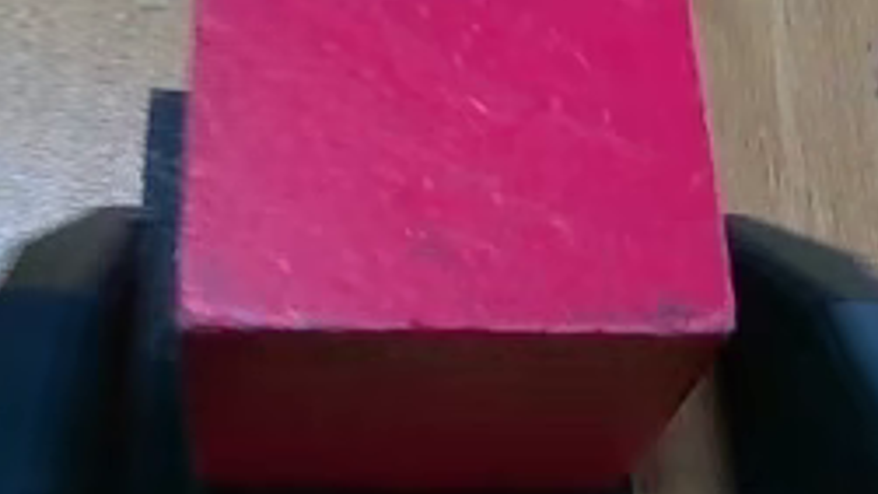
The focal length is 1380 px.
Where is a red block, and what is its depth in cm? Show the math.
Location: (456, 282)
Edge pixels: (183, 189), (715, 189)
Size in the image = 715 − 183 = 532 px
True size ≈ 4.0 cm
Distance from the camera = focal length × true size / size in the image = 1380 × 4.0 / 532 = 10.4 cm
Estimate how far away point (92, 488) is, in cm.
9.2
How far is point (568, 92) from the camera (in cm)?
10.7
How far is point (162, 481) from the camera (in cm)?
13.2
